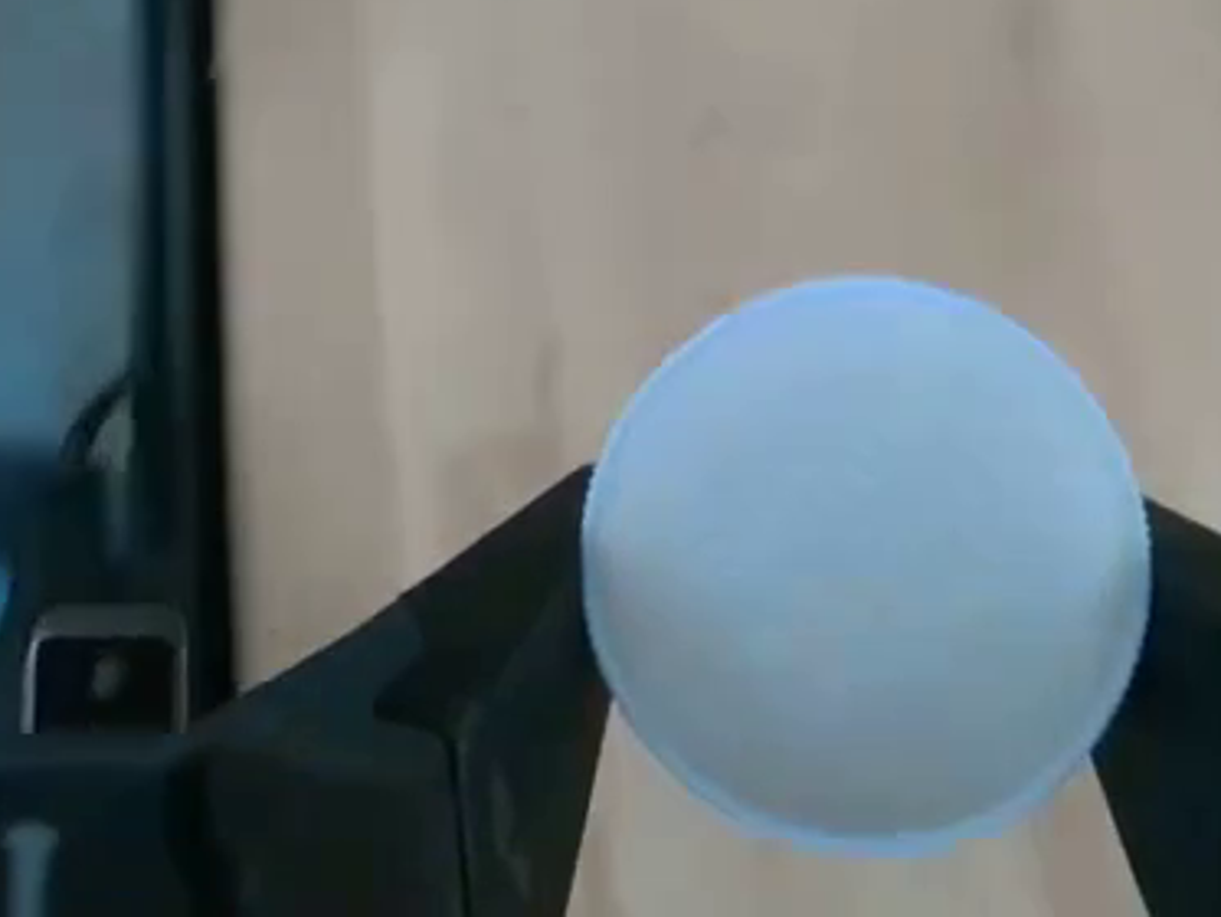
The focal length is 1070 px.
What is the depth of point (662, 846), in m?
0.237
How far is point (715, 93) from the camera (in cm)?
28.2
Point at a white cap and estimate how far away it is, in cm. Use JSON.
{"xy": [865, 538], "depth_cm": 8.3}
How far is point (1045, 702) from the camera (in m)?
0.080
